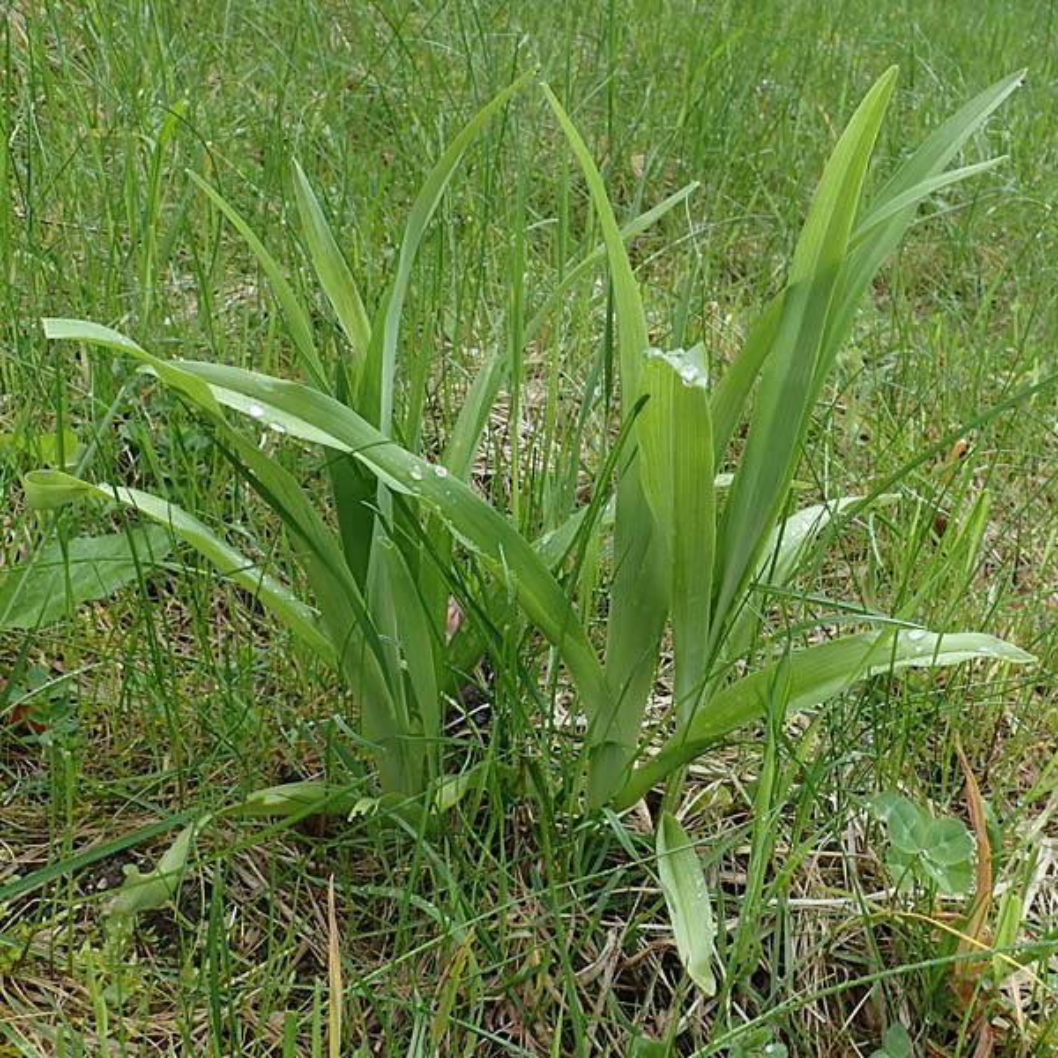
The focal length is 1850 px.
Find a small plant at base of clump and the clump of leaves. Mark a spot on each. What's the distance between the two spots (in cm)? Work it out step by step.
Small plant at base of clump: pixel (924, 847), depth ≈ 51.0 cm
Clump of leaves: pixel (633, 508), depth ≈ 52.7 cm
Difference in the image plane ≈ 12.3 cm
Depth difference = 52.7 - 51.0 = 1.7 cm
Distance = √(difference in the image plane² + depth difference²) = √(12.3² + 1.7²) = 12.4 cm
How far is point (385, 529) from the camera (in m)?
0.506
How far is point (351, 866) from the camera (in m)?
0.533
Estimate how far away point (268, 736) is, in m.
0.559
